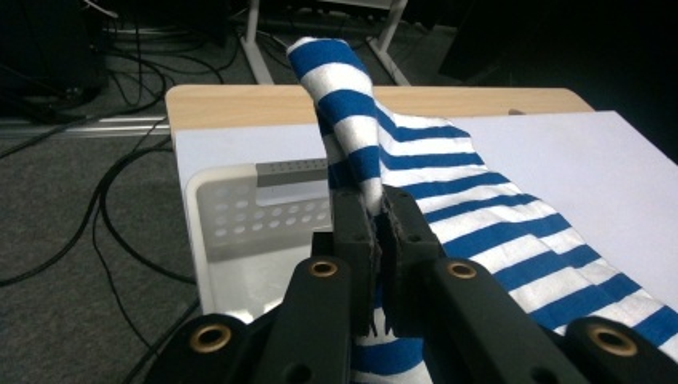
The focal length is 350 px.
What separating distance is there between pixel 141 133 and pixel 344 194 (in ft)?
4.20

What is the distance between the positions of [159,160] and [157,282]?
1.394 feet

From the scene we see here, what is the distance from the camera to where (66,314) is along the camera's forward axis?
0.80 metres

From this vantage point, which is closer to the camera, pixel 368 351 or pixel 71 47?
pixel 368 351

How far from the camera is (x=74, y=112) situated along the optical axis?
1.14 meters

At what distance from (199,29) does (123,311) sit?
1.09 meters

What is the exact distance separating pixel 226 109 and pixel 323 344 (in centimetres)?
39.1

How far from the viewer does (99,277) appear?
86.9 cm

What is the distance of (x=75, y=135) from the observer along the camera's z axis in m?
1.10

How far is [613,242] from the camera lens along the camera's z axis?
16.87 inches

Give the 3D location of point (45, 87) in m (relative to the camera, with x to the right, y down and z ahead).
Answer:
(-0.917, -0.328, 1.075)

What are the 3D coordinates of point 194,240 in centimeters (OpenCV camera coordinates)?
(-8.0, 2.7, 19.2)

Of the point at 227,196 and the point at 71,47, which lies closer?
the point at 227,196

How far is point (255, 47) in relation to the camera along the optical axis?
160.9 centimetres

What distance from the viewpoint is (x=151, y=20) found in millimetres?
1493

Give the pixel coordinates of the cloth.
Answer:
(446, 199)

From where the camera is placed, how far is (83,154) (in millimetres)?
1070

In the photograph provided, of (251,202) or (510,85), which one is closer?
(251,202)
